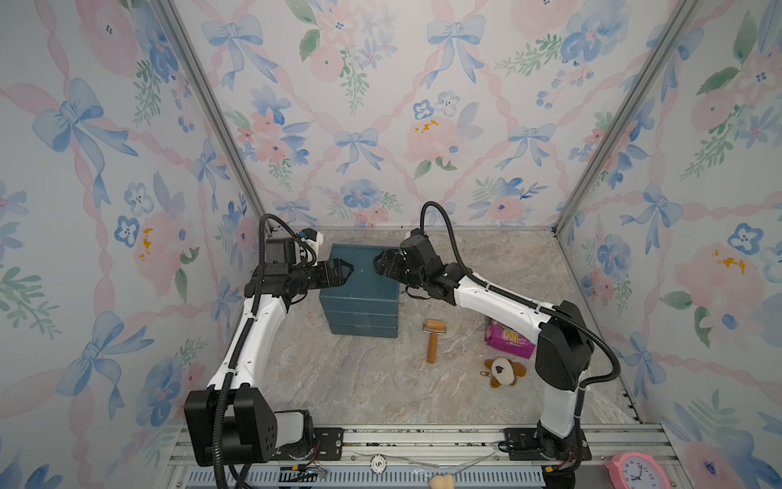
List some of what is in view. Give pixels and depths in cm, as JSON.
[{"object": "brown plush dog toy", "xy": [503, 372], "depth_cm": 84.2}]
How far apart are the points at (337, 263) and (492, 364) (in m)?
0.529
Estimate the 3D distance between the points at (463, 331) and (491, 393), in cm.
19.4
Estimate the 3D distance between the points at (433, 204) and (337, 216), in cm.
64.2
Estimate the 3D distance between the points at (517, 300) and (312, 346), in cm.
63.7
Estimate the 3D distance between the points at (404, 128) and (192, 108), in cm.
59.4
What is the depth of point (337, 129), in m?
0.957
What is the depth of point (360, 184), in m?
1.119
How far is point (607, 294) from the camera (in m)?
0.992
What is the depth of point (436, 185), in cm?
112.4
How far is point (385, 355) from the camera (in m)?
0.908
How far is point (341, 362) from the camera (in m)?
0.892
